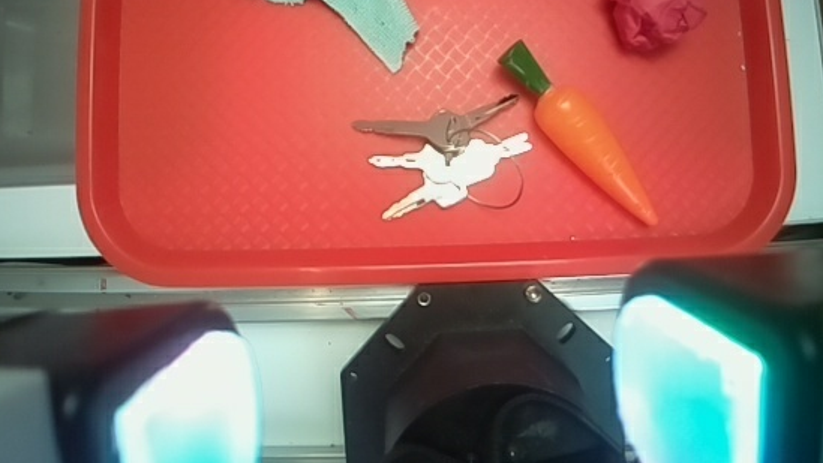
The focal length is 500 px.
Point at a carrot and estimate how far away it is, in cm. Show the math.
Location: (567, 117)
Endpoints: (504, 55), (650, 201)
Span in pixels = √((650 - 504)² + (201 - 55)²) = 206 px
Actual span ≈ 11.3 cm
Depth = focal length · actual span / span in pixels = 500 · 11.3 / 206 = 27.4 cm
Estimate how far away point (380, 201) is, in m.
0.280
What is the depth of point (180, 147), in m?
0.279
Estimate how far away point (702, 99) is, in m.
0.287
